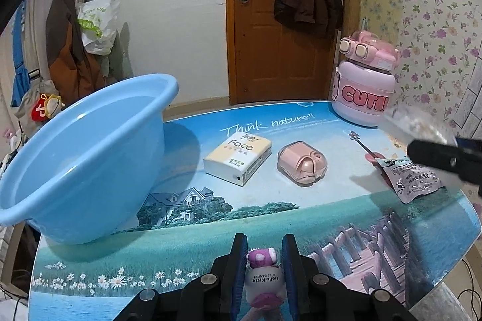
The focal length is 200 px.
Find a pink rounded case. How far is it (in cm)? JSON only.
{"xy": [303, 166], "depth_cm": 19.2}
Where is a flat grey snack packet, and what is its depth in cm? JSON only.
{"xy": [410, 179], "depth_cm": 20.3}
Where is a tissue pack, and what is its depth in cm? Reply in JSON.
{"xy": [238, 157], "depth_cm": 19.8}
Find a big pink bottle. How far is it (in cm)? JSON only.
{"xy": [365, 96], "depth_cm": 26.4}
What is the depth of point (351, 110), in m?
0.293
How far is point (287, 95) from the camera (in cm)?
162.0
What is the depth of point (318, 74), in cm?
152.4
